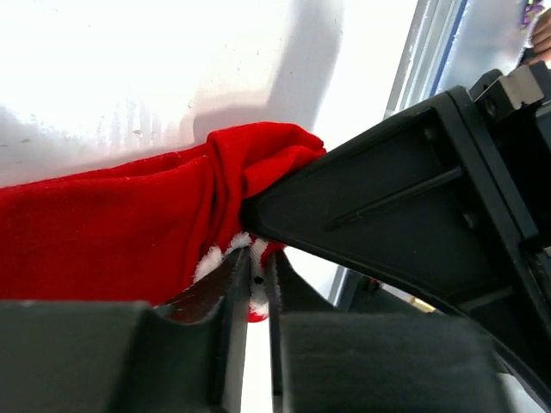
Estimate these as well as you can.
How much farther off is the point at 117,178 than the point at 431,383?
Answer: by 6.4 cm
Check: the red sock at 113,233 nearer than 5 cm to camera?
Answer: No
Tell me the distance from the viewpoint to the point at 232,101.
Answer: I'd say 12.4 cm.
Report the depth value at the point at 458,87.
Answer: The depth is 9.6 cm.
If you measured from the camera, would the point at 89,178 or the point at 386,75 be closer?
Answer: The point at 89,178 is closer to the camera.
